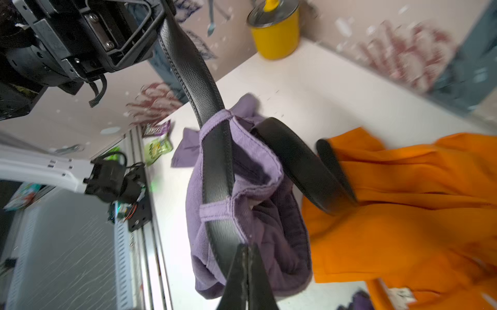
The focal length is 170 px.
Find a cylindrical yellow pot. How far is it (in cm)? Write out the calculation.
Pixel: (273, 18)
Edge pixels: (251, 30), (299, 28)
Size in the image = sqrt((299 - 251)**2 + (30 - 28)**2) = 48 px
Actual size ~ 15.8 cm
Depth = focal length * actual size / size in the image = 170 * 15.8 / 48 = 56.0 cm
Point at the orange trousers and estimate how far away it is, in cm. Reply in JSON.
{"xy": [416, 238], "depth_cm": 24.3}
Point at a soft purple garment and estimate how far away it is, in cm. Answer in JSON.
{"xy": [185, 156], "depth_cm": 54.6}
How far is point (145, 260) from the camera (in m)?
0.439
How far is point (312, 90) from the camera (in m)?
0.519
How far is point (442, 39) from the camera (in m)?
0.360
